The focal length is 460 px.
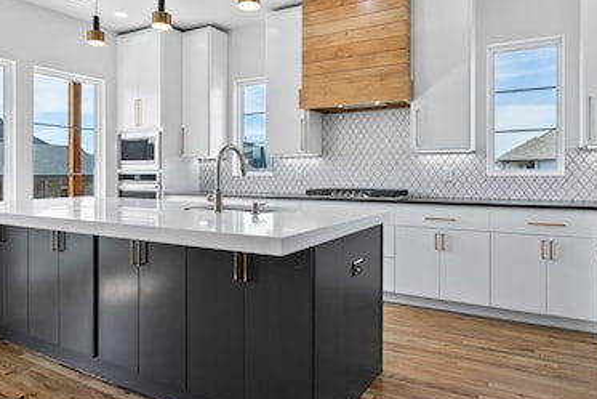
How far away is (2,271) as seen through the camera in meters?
3.02

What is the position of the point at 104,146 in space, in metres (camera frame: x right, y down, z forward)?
(-2.42, -0.67, 5.57)

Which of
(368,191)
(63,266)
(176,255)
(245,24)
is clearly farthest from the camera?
(245,24)

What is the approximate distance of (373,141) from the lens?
464cm

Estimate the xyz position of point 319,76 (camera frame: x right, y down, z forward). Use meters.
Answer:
(0.19, -1.18, 4.27)

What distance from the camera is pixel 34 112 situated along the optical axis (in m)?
4.71

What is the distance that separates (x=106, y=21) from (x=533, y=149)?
15.5 ft

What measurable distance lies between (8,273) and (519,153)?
403 centimetres

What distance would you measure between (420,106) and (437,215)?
3.17 ft

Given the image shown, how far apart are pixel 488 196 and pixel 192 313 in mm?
2988

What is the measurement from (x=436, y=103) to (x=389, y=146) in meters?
0.75

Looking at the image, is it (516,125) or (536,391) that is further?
(516,125)

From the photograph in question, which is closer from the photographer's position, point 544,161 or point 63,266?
point 63,266

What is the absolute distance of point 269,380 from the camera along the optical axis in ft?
6.48

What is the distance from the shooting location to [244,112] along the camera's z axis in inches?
218

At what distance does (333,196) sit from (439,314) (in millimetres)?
1448

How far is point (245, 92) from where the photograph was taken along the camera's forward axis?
5.53 meters

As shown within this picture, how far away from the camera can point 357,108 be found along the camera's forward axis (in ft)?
14.8

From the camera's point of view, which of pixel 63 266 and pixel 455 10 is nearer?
pixel 63 266

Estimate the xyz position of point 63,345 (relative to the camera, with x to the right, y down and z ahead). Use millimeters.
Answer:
(-1364, 831, 2675)

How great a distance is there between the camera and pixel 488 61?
13.2ft

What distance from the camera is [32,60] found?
4620mm

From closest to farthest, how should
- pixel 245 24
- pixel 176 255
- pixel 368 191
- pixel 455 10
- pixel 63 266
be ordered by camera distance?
pixel 176 255 → pixel 63 266 → pixel 455 10 → pixel 368 191 → pixel 245 24
